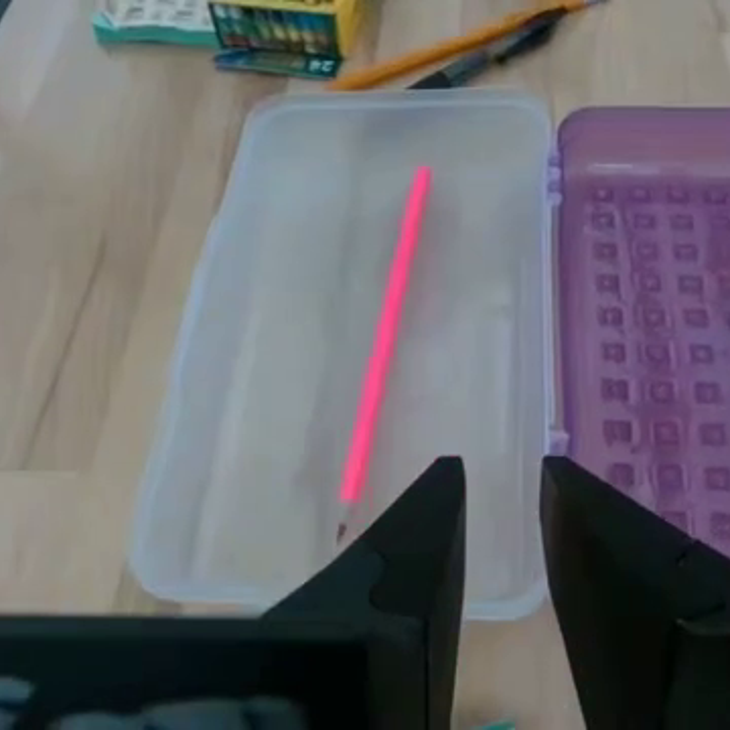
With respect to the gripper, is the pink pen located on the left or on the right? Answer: left
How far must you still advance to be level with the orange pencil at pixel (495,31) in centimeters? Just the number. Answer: 31
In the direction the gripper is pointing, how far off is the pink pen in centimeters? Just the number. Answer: 20
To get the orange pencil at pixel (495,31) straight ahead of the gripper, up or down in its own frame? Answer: up
